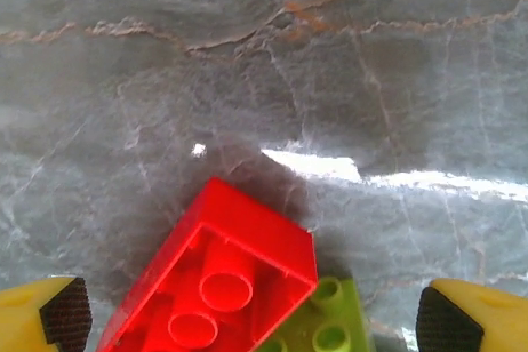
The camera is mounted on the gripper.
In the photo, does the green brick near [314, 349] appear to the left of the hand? no
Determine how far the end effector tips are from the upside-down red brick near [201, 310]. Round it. About 2cm from the upside-down red brick near [201, 310].
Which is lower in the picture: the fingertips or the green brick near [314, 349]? In the picture, the green brick near [314, 349] appears lower than the fingertips.
